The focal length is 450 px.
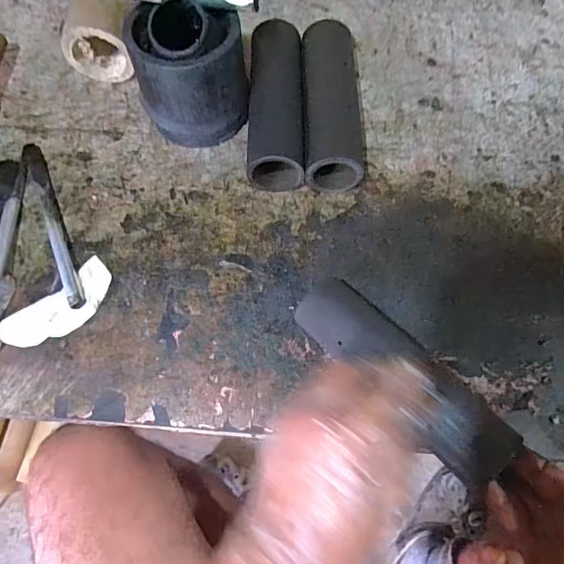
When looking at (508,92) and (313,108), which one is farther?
(508,92)

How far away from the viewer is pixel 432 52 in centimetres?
51.6

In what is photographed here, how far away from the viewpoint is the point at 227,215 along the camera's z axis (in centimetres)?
44.1

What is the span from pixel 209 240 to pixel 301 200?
9.8 centimetres

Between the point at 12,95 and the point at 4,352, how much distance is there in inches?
11.43

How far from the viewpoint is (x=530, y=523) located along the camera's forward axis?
28.4 cm

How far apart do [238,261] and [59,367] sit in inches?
7.03

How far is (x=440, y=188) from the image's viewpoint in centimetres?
45.0

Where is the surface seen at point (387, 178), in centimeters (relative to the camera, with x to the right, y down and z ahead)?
(10.6, -10.4, 45.5)

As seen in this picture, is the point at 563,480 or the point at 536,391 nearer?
the point at 563,480

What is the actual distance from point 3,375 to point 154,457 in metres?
0.179

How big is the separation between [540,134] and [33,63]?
1.839ft

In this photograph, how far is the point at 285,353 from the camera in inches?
15.42

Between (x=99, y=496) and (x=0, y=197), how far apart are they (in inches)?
11.68

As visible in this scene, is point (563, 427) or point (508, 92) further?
point (508, 92)

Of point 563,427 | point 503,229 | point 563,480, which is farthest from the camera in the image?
point 503,229

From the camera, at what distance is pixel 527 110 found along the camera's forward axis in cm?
48.5

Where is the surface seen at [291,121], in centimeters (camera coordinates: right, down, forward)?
(0.9, -15.4, 43.8)

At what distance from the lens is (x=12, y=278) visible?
1.350ft

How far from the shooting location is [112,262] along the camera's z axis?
421 millimetres

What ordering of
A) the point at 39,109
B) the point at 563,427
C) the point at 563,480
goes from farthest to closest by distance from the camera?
the point at 39,109 → the point at 563,427 → the point at 563,480

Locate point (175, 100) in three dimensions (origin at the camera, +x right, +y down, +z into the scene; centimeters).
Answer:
(-9.6, -16.4, 41.2)

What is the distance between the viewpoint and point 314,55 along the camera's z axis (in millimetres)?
451
